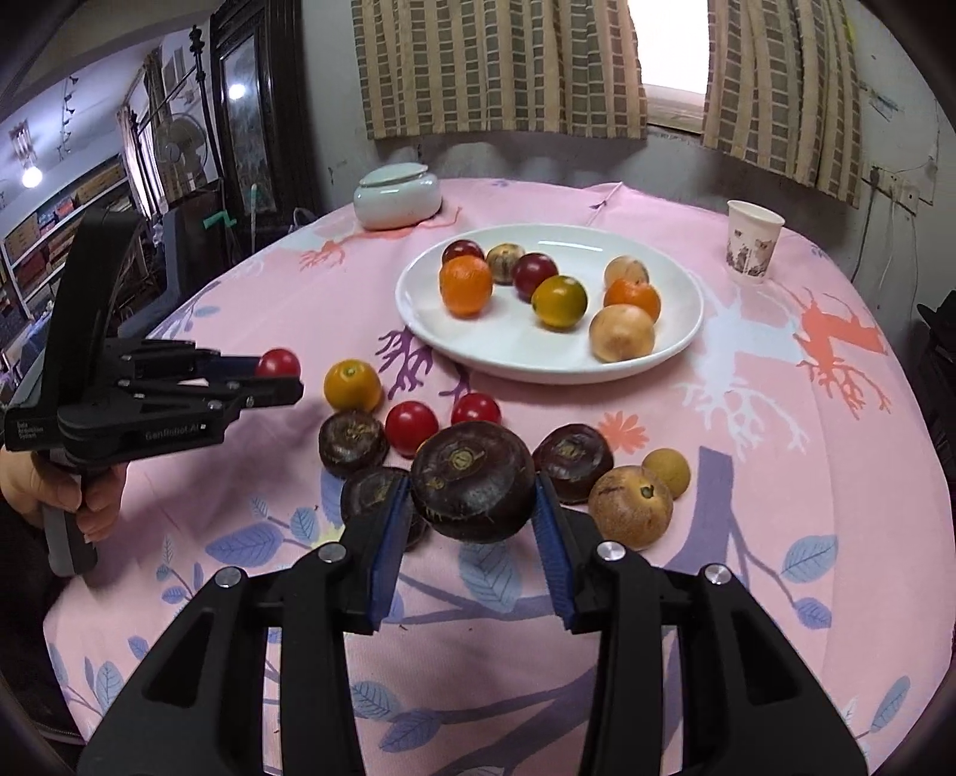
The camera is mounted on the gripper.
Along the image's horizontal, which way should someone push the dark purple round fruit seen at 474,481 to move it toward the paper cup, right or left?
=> right
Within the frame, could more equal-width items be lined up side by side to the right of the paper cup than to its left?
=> no
